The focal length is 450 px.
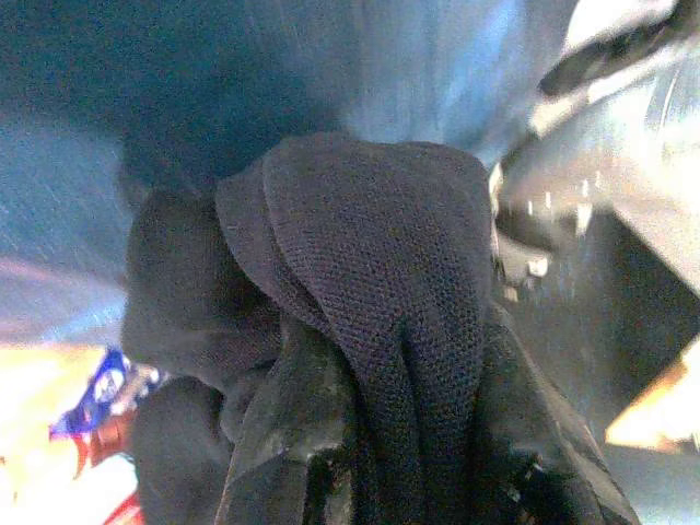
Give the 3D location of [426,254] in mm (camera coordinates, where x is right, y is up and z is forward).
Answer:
(11, 1, 66)

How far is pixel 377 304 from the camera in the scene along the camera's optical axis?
6.1 cm

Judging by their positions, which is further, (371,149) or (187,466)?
(187,466)

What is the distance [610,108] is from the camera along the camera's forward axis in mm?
304

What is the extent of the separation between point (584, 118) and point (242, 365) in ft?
1.039

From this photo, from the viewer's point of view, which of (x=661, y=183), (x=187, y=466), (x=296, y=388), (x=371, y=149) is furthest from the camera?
(x=661, y=183)

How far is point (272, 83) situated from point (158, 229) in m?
0.069

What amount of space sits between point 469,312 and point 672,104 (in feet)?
0.960

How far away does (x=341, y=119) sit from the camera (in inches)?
8.07

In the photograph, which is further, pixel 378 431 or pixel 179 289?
pixel 179 289

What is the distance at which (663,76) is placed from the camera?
26.6cm

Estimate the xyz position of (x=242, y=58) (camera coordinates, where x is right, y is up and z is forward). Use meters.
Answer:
(-0.034, 0.062, 0.137)

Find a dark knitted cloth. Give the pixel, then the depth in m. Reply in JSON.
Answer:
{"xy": [372, 328], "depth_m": 0.061}

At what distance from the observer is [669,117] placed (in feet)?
0.908

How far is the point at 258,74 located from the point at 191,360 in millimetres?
93

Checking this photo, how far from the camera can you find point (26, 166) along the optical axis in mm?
121

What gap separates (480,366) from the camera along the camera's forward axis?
0.063 m

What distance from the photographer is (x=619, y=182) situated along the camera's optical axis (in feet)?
1.107
